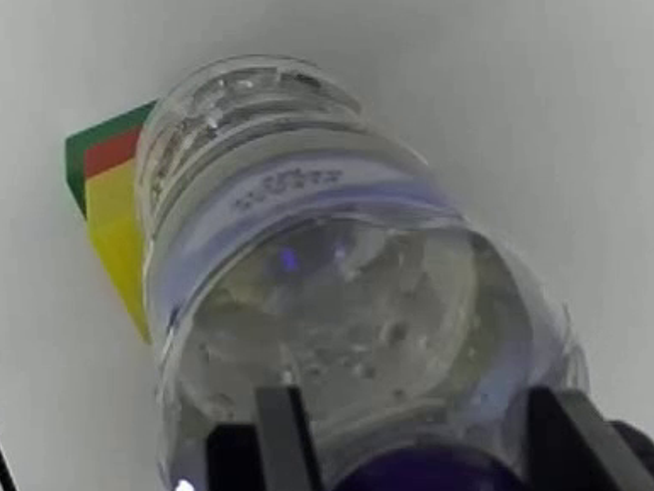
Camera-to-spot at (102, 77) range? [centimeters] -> About 51.0 centimetres
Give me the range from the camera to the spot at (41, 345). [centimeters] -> About 55.8 centimetres
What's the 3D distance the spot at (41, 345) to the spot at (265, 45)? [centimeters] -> About 18.2 centimetres
